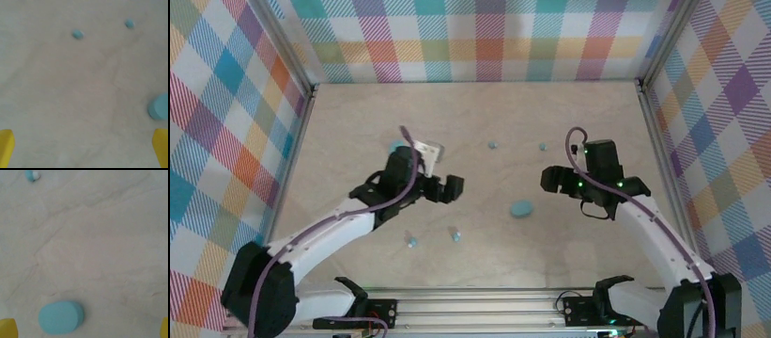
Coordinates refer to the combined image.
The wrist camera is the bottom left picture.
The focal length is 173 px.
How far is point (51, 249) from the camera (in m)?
0.26
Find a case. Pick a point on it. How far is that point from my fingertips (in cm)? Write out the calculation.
Where the fingertips would meet: at (88, 326), depth ≈ 9.3 cm
Case: at (61, 317), depth ≈ 21.6 cm
Forward = object depth − fingertip depth = 21.6 − 9.3 = 12.3 cm
Right of the fingertips ≈ -3.1 cm
Down from the fingertips ≈ 3.4 cm
Distance = √(forward² + right² + down²) = √(12.3² + (-3.1)² + 3.4²) = 13.1 cm
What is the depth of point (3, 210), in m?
0.31
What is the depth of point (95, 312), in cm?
22.5
